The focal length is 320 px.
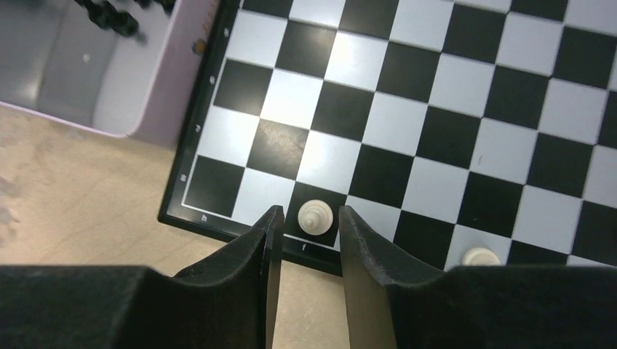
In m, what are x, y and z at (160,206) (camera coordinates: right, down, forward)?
(-0.096, 0.016, 0.195)

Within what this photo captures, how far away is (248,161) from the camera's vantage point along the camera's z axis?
7.49 inches

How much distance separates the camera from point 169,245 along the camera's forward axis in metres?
0.21

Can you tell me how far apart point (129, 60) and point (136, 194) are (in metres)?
0.09

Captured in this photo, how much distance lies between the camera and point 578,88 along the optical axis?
17.7 cm

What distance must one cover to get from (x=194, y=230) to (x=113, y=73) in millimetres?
127

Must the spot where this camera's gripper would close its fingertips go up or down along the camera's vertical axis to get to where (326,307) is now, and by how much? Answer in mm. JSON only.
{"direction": "down", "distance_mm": 64}

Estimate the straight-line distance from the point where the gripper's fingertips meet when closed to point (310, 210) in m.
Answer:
0.03

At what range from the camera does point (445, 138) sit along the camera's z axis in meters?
0.18

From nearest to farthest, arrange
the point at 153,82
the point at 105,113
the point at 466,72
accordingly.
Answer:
the point at 153,82, the point at 466,72, the point at 105,113

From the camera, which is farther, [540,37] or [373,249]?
[540,37]

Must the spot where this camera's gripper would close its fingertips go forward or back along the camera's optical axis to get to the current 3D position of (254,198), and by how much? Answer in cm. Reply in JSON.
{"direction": "forward", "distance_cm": 3.9}

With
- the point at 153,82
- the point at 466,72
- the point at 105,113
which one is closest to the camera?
the point at 153,82

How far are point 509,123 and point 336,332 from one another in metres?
0.16

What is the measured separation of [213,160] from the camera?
0.631 ft

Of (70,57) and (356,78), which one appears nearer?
(356,78)

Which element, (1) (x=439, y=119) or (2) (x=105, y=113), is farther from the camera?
(2) (x=105, y=113)

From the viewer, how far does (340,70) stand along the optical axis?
189mm

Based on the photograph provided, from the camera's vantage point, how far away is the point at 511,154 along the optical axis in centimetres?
17.8

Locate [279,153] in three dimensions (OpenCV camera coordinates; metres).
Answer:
(-0.021, -0.015, 0.189)

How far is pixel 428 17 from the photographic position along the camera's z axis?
18.7 cm

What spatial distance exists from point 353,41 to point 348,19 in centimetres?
1.5

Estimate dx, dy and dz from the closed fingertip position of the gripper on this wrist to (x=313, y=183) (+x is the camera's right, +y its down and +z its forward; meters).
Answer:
(0.001, -0.013, 0.036)

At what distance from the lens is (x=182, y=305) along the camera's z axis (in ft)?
0.14

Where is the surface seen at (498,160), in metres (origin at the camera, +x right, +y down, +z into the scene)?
(0.105, -0.011, 0.178)

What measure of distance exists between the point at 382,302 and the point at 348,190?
13.1 cm

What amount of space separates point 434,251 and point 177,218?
15.3 cm
